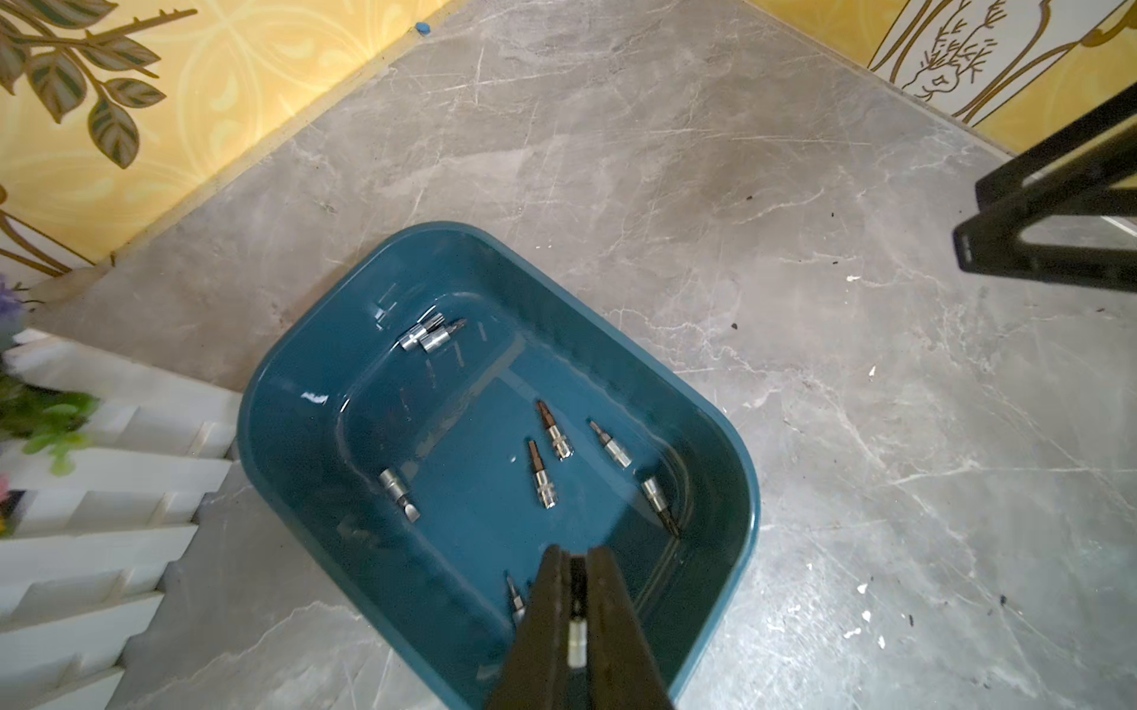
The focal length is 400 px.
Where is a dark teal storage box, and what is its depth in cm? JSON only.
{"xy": [353, 405], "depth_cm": 25.6}
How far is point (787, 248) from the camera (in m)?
0.30
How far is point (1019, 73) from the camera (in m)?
0.35
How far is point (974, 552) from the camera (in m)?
0.24
